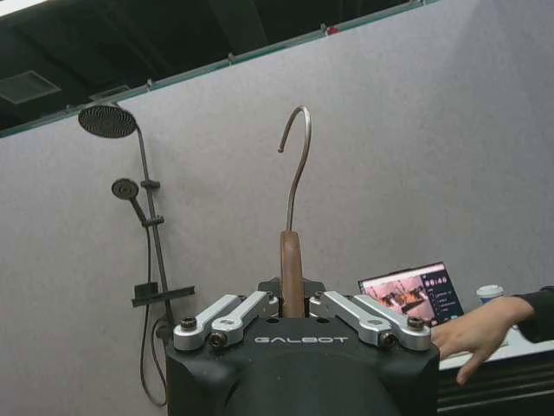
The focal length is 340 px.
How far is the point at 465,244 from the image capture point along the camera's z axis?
1464mm

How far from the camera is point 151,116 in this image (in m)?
1.794

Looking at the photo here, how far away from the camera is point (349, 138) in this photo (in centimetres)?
160.5

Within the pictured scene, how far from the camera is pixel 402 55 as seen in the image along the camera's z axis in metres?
1.615

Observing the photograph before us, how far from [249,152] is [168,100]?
21.31 inches

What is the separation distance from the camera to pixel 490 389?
3.234ft

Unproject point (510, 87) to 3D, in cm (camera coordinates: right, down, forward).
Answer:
(107.2, -55.2, 151.5)

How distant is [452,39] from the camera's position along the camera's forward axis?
158.6cm

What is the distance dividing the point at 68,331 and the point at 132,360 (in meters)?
0.380

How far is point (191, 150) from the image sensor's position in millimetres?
1730

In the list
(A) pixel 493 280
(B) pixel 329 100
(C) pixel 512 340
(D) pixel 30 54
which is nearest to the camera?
(C) pixel 512 340

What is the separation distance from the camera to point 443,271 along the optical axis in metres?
1.314

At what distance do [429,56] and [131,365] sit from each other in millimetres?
2064

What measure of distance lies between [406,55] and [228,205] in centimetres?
112.1

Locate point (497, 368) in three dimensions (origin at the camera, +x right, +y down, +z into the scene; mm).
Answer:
(697, 494, 1042)

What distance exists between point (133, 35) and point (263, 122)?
10.366 feet

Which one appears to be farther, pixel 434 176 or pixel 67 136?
pixel 67 136

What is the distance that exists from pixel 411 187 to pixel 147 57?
399.6 cm

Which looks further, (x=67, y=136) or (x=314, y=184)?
(x=67, y=136)

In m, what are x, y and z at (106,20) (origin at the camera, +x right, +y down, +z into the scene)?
(-1.775, -2.026, 3.581)

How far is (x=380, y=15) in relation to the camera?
3.086 meters

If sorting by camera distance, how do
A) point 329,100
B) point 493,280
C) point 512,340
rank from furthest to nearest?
1. point 329,100
2. point 493,280
3. point 512,340

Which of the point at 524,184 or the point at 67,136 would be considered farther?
the point at 67,136
